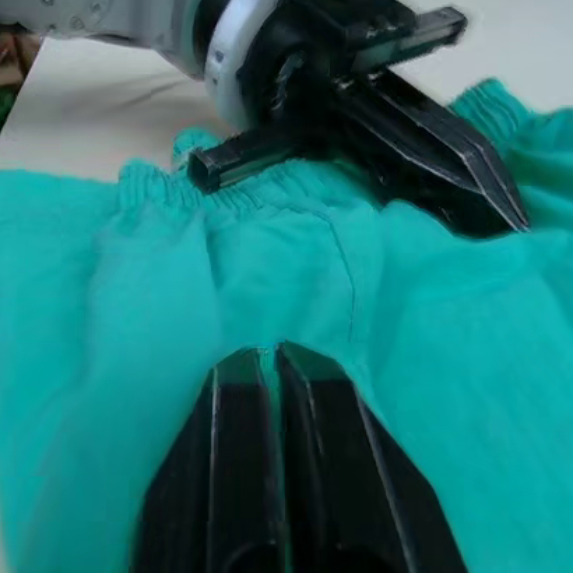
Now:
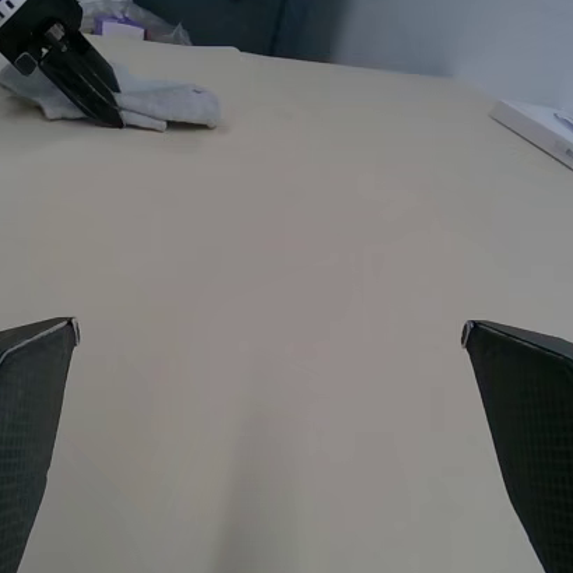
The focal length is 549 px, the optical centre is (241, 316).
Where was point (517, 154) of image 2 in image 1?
out of view
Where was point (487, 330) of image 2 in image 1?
on the gripper
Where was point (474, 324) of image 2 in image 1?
on the gripper
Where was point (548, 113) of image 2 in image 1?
out of view
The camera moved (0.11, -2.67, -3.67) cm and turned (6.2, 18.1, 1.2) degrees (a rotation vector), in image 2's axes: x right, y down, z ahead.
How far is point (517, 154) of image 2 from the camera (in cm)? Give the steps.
In image 1: out of view, so can't triangulate
Depth ≈ 62.1 cm
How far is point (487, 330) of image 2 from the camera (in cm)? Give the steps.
In image 1: it moves with the camera, so can't triangulate
Depth ≈ 9.6 cm
